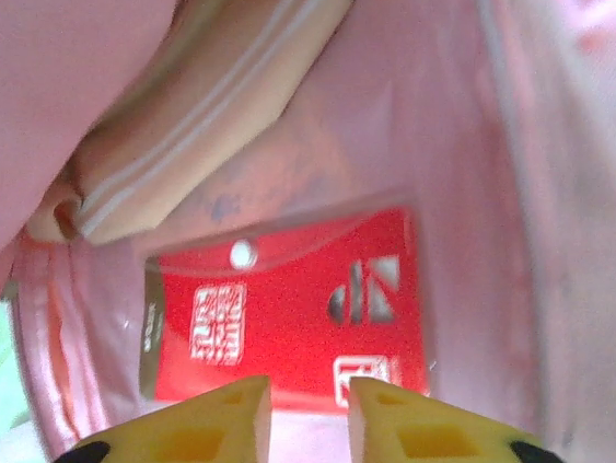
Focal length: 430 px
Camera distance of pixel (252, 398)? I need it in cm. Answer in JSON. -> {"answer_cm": 8}
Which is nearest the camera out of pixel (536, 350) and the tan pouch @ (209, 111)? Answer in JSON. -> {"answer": "pixel (536, 350)"}
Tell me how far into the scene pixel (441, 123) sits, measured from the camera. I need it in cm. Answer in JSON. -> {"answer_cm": 17}
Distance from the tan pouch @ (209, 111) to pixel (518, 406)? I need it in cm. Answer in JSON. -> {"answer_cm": 17}
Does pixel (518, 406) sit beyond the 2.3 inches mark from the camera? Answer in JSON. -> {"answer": true}
